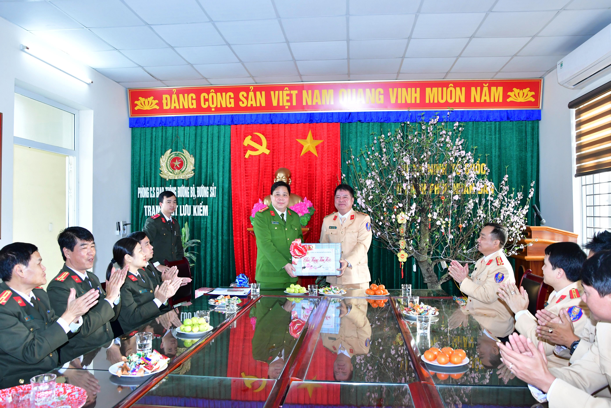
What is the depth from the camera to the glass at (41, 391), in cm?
149.0
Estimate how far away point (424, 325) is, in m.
2.439
